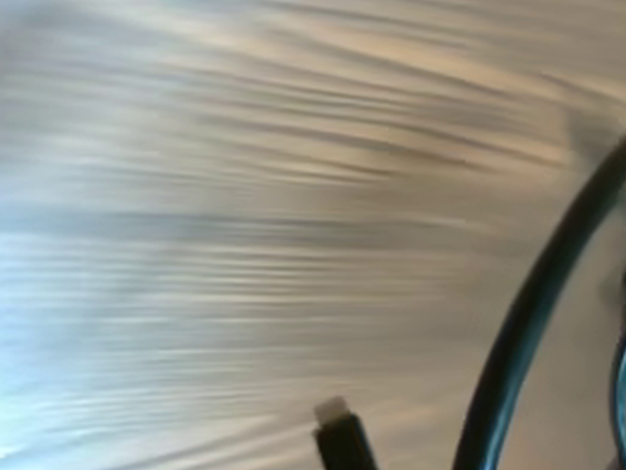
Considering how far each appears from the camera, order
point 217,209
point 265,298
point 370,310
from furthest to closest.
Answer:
point 370,310
point 265,298
point 217,209

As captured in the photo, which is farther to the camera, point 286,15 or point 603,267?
point 603,267

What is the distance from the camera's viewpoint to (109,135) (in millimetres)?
265

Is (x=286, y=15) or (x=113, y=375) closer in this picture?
(x=286, y=15)

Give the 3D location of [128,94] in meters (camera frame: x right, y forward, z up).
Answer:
(-0.056, 0.263, 0.044)

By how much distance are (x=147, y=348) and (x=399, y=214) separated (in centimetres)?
11.0

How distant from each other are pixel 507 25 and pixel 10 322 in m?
0.211

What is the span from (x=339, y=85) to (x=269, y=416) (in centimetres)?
14.2

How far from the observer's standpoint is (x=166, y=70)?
26.4 centimetres

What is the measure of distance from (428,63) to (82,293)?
15.0 centimetres

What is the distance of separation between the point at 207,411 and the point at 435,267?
113 millimetres

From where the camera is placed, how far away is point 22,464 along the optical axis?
0.978ft

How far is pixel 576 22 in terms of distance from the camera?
1.060ft

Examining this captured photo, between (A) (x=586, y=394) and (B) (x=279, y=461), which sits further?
(A) (x=586, y=394)

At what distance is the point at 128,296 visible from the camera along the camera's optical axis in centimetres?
28.9

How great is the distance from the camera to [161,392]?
1.018ft

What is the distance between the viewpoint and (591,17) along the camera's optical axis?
0.325m

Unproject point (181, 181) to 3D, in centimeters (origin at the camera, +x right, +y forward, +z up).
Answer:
(-4.3, 28.1, 1.8)

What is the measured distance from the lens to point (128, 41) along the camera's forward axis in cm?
25.6

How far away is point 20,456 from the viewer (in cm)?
29.7

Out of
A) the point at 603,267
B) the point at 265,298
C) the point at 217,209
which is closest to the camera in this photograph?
the point at 217,209

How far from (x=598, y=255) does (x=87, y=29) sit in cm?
26.0

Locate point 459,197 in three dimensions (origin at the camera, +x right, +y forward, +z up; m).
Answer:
(0.063, 0.333, 0.016)
